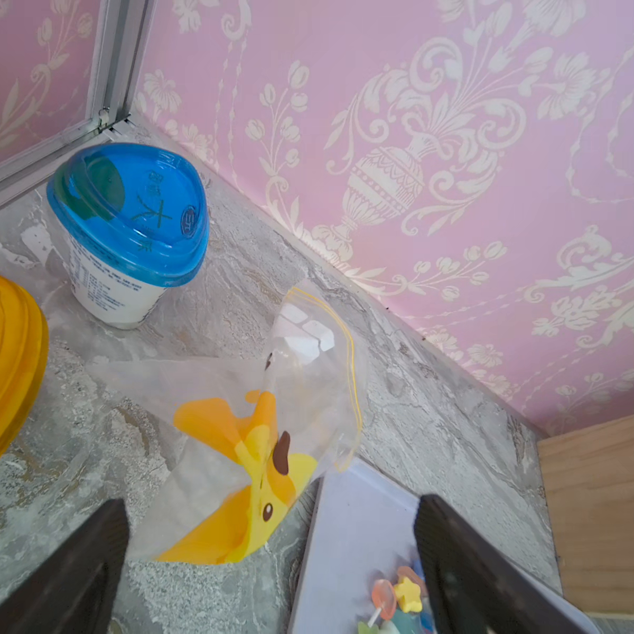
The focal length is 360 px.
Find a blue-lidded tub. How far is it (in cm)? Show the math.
Pixel: (128, 203)
Endpoints: (69, 249), (207, 211)
Span in pixels = sqrt((207 - 69)^2 + (249 - 211)^2) = 143 px
Actual span ≈ 9.2 cm
Distance from the camera = focal length * actual span / span in pixels = 360 * 9.2 / 143 = 23.2 cm
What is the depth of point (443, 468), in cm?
40.2
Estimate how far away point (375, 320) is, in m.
0.47
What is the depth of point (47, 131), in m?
0.39
